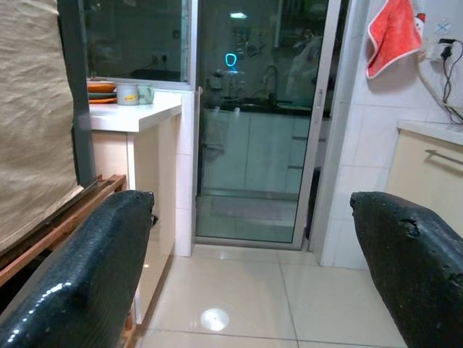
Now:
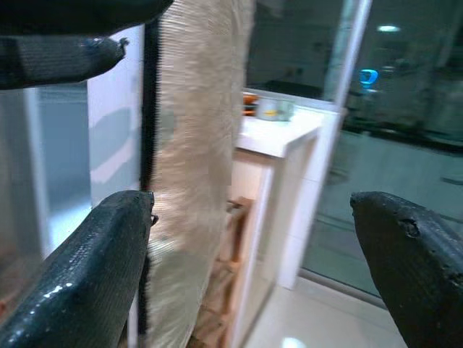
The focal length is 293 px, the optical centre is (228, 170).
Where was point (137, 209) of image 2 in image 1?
on the gripper
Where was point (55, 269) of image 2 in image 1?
on the gripper
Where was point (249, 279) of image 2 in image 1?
hidden
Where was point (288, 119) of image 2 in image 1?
[151, 102]
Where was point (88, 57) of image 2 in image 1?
out of view
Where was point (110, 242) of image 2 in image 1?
on the gripper
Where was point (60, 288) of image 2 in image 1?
on the gripper
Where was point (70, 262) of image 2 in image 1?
on the gripper
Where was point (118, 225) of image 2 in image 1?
on the gripper
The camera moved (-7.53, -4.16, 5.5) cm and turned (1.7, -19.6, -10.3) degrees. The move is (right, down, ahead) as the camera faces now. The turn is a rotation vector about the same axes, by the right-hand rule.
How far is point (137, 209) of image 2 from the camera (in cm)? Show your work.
Match in image 1: it moves with the camera, so can't triangulate
Depth by eye ≈ 8.2 cm
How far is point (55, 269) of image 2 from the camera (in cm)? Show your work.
Match in image 1: it moves with the camera, so can't triangulate
Depth by eye ≈ 5.8 cm
